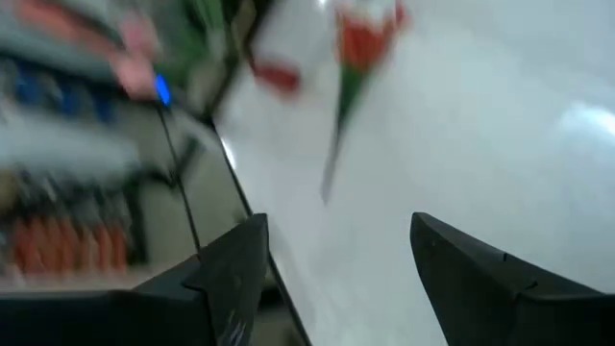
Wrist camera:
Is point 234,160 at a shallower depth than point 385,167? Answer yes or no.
No
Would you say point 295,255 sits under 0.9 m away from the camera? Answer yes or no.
Yes
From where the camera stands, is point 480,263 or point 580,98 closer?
point 480,263
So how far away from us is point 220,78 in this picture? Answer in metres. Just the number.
0.850
